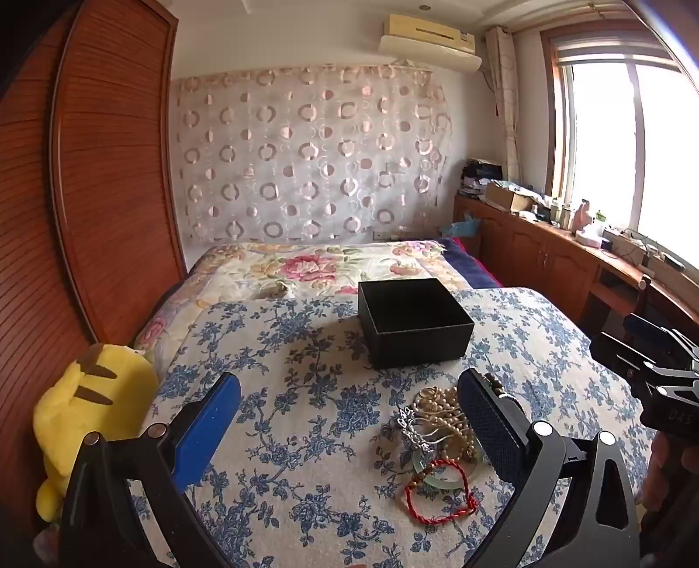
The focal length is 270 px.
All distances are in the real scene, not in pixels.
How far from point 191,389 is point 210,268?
3.403 feet

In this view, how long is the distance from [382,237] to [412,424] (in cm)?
214.3

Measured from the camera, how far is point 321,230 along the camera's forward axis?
2177 mm

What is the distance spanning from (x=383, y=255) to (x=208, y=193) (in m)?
1.532

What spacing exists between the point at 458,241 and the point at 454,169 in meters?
0.956

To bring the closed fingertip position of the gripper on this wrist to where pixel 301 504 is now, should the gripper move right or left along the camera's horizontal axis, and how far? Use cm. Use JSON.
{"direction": "left", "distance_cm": 4.0}

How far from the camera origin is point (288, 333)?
1.247 feet

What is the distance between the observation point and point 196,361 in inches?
12.54

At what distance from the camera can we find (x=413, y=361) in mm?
318

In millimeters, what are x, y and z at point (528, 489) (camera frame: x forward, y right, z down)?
(39, 41, 44)

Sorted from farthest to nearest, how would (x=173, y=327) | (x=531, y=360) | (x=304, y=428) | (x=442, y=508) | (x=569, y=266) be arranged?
(x=569, y=266) → (x=173, y=327) → (x=531, y=360) → (x=304, y=428) → (x=442, y=508)

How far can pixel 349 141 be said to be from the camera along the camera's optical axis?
184.8 centimetres

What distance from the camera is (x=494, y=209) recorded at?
1692 millimetres

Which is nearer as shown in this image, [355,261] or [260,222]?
[355,261]

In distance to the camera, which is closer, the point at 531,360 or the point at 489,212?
the point at 531,360

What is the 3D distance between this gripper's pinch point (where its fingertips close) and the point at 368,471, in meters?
0.143

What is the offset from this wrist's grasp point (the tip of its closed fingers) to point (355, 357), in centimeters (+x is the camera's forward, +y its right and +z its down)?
(20.8, 0.9, 4.2)

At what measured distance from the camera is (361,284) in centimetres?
39.3

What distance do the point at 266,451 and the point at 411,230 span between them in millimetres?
2240

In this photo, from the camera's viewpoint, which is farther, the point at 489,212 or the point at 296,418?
the point at 489,212

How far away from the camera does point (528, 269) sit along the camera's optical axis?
1425mm

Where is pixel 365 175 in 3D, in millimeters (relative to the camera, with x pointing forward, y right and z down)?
(2007, 134, -977)

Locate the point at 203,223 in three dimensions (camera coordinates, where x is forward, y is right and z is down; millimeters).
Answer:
(1960, -1220, -623)

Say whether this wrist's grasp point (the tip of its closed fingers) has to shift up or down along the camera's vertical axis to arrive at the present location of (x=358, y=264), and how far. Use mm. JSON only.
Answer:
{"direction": "up", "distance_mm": 194}

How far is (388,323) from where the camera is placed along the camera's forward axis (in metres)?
0.391

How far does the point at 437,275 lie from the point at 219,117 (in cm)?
195.8

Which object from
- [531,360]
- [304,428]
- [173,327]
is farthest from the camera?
[173,327]
